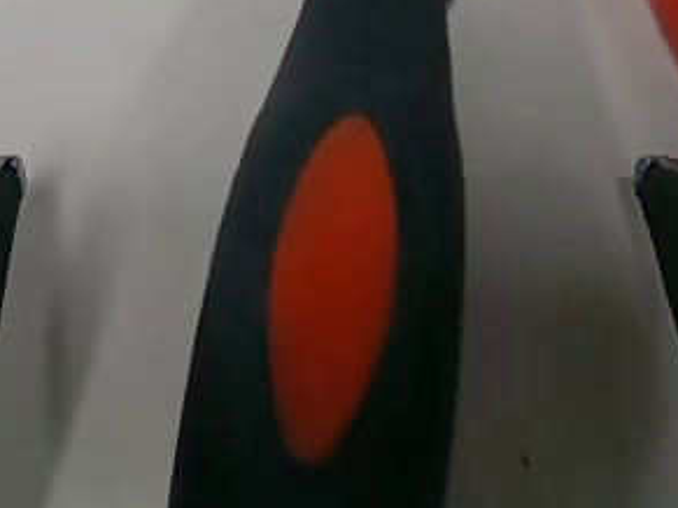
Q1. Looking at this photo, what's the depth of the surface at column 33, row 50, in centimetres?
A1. 11.1

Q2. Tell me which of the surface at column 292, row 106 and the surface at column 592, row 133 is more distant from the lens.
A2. surface at column 592, row 133

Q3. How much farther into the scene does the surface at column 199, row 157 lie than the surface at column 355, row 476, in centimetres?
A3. 3.3

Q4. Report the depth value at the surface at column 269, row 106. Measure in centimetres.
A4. 8.9

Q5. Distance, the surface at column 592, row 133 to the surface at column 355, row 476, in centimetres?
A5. 5.5

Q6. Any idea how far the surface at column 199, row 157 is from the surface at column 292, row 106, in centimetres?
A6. 2.3

